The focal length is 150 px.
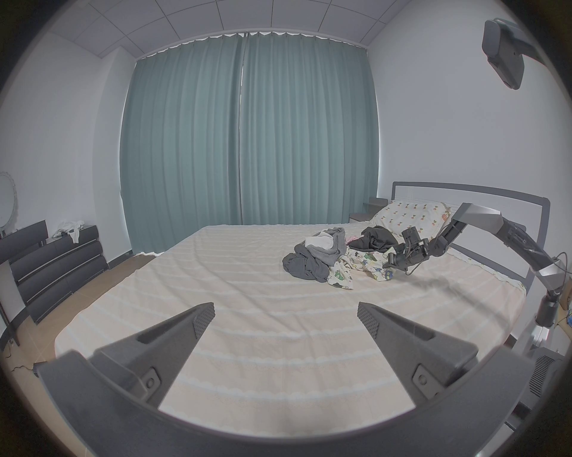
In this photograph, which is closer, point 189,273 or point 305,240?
point 189,273

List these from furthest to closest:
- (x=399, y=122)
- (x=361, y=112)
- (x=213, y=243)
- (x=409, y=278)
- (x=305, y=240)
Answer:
(x=361, y=112) > (x=399, y=122) > (x=213, y=243) > (x=305, y=240) > (x=409, y=278)

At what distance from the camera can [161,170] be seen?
141.1cm

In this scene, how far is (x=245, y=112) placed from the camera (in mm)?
1365

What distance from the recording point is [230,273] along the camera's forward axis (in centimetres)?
60.9

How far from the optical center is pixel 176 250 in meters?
0.835

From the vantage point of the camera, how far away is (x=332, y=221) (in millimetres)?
1784

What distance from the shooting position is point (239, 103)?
4.354ft

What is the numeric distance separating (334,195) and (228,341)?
1.696 metres

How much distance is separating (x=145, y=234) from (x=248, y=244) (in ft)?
5.455

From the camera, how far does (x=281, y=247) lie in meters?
0.906

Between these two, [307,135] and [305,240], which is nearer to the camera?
[305,240]

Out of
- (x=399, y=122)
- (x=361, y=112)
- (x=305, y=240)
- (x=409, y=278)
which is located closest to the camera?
(x=409, y=278)

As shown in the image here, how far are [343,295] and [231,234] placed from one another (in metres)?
0.950

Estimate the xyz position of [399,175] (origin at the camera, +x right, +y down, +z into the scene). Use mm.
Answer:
(1201, -554, 1353)

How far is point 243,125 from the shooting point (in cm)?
140.0

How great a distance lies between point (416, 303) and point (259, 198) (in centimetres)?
153.0

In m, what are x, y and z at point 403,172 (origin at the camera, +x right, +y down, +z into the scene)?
(1.204, -0.572, 1.284)

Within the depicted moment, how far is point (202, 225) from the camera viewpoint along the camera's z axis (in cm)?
160.2

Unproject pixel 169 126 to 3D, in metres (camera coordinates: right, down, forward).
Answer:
(-1.305, -1.159, 1.291)

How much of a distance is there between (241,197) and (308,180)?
73.4 cm

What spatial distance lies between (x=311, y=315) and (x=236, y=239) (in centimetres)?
78.2

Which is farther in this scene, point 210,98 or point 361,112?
point 361,112
